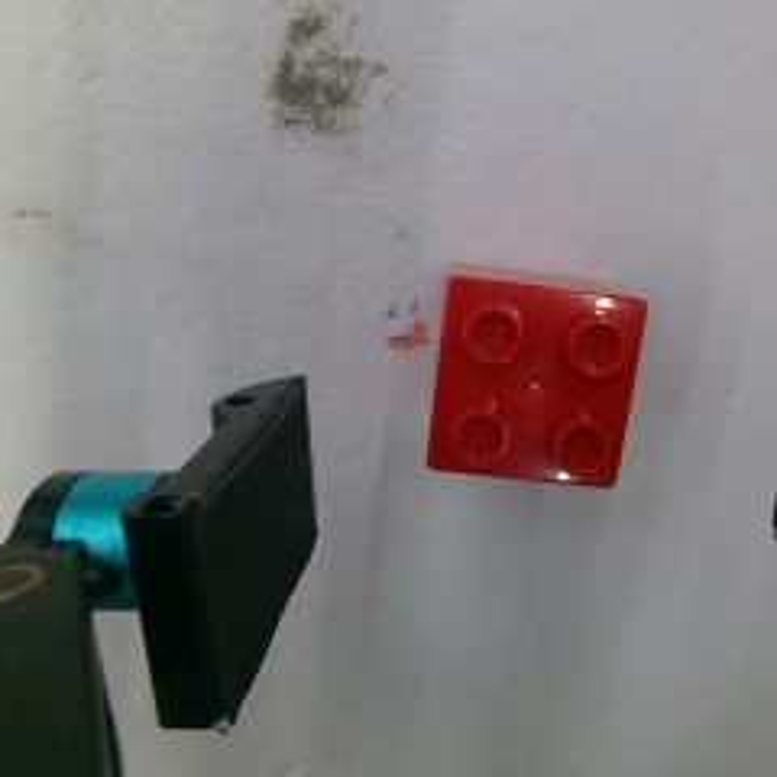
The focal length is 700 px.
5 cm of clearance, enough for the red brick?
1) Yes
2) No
1) Yes

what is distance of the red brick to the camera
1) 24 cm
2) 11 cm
2) 11 cm

